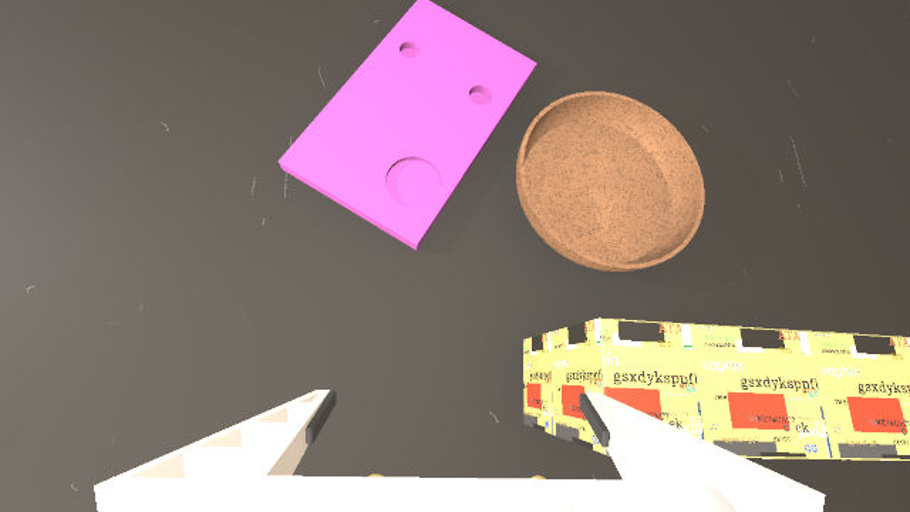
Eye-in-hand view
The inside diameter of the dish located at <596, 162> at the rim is 13.2 cm.
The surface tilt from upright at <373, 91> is 90 deg.
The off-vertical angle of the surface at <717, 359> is 90 deg.
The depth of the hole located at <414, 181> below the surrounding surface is 0.4 cm.
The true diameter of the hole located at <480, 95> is 1.8 cm.
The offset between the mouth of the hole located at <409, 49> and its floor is 0.7 cm.
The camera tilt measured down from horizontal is 72 deg.
